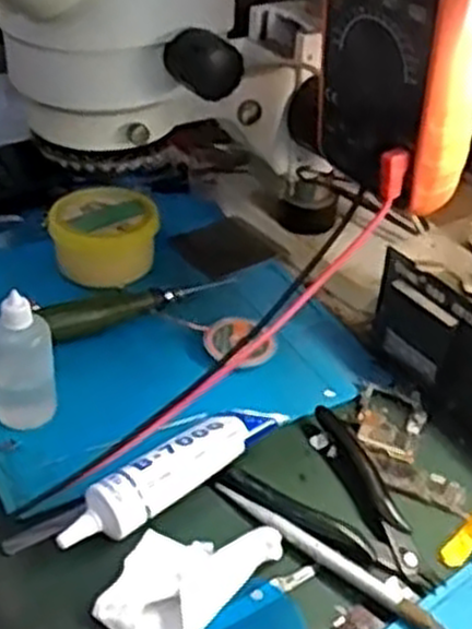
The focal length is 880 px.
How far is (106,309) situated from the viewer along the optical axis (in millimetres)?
575

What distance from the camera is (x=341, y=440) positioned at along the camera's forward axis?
503mm

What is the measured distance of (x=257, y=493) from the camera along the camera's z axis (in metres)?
0.464

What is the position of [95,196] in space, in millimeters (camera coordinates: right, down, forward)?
(-102, -86, 631)

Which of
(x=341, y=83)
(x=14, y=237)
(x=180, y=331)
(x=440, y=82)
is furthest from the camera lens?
(x=14, y=237)

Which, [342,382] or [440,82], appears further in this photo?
[342,382]

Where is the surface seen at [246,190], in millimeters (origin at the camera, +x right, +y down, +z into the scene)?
(8, -105, 738)

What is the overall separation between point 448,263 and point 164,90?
0.186 metres

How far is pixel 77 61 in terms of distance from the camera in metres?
0.459

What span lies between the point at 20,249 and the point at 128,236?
12.0 centimetres

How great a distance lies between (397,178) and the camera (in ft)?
1.434

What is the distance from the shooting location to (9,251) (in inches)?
26.45

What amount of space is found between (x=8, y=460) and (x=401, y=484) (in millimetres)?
215

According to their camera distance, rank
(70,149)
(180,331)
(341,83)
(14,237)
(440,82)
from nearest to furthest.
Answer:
(440,82)
(341,83)
(70,149)
(180,331)
(14,237)

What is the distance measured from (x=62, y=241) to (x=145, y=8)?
20.9 cm

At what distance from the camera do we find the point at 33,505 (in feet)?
1.446

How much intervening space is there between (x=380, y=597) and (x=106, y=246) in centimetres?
29.7

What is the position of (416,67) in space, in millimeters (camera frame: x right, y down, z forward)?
(83, -114, 407)

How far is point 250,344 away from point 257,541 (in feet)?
0.328

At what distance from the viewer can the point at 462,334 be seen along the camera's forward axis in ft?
1.673

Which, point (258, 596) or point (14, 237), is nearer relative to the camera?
point (258, 596)

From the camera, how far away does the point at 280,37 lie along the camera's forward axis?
1.931ft

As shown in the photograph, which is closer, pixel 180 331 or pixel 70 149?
pixel 70 149
